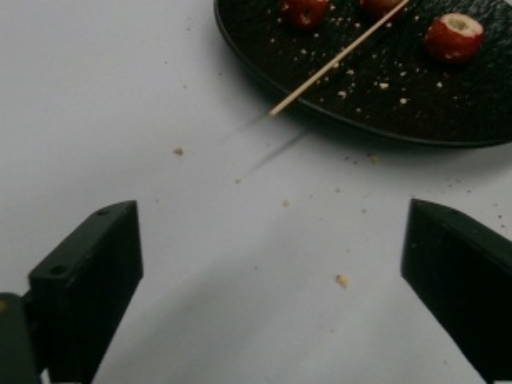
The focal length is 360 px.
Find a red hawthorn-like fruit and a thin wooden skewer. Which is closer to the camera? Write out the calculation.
Red hawthorn-like fruit: pixel (454, 32), depth ≈ 20.7 cm
Thin wooden skewer: pixel (291, 99), depth ≈ 16.3 cm
Comparison: 16.3 < 20.7
Closer: thin wooden skewer
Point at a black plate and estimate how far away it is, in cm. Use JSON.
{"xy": [481, 104], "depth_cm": 19.6}
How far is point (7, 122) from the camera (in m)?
0.172
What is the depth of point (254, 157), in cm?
17.5
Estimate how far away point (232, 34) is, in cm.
19.4
